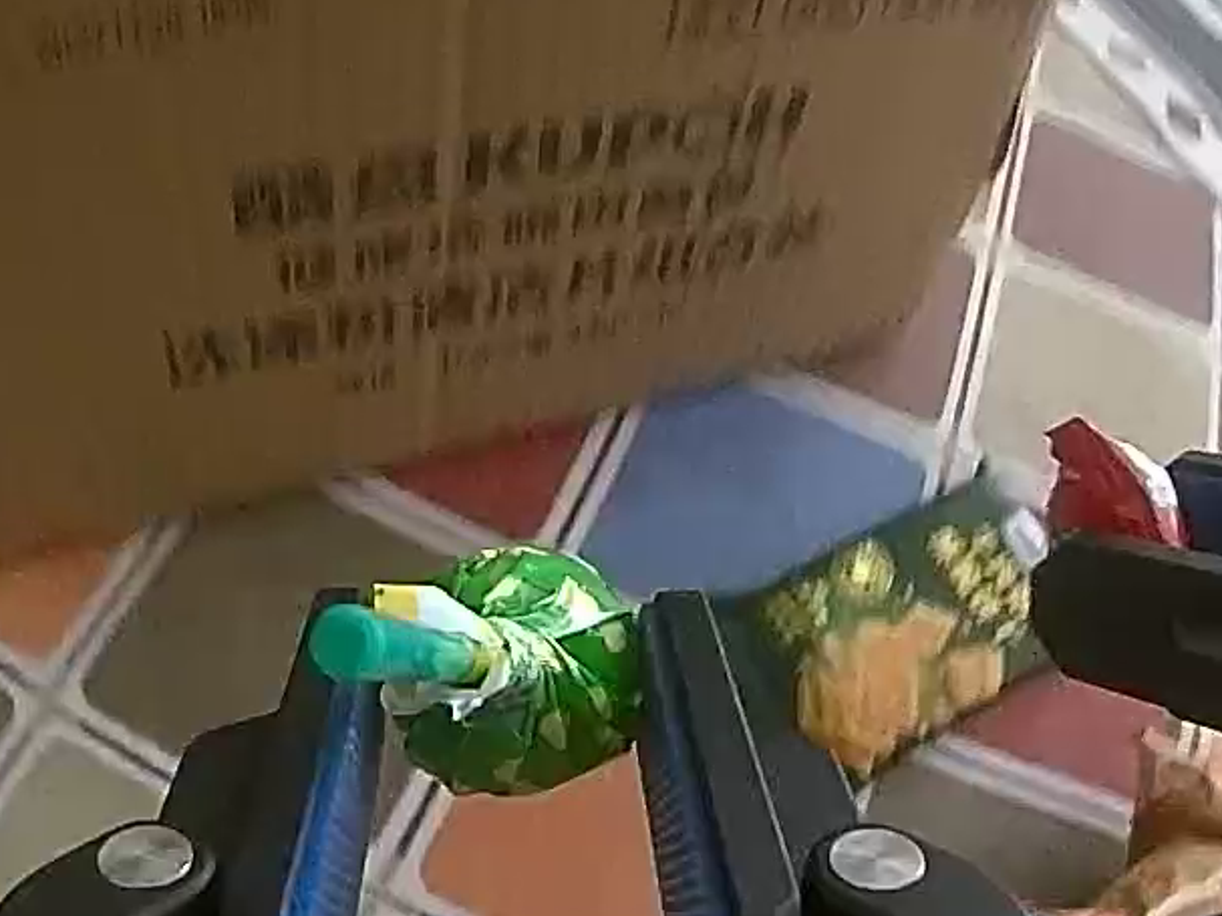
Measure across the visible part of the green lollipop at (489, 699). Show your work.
Actual span ≈ 2.3 cm
Edges: (447, 571), (522, 796)
Span in pixels = √((522 - 447)² + (796 - 571)²) = 237 px
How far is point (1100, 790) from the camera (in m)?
0.228
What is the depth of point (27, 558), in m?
0.245
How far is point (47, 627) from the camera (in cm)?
23.6
